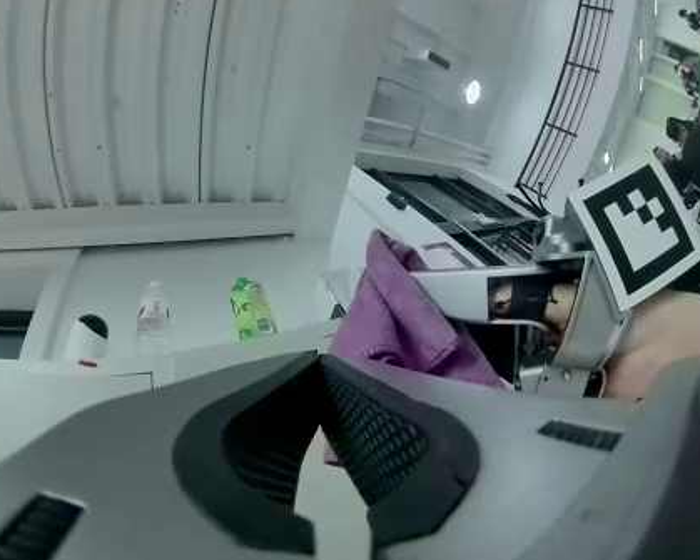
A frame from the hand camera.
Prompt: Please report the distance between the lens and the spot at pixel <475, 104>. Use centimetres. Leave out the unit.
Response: 454.2

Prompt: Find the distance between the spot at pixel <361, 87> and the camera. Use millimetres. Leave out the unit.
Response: 903

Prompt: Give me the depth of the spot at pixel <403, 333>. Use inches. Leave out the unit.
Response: 6.7

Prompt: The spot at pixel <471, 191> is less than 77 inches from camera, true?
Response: no

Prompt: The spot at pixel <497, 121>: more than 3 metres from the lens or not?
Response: yes

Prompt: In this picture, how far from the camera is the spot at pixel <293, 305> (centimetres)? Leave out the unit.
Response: 105.9

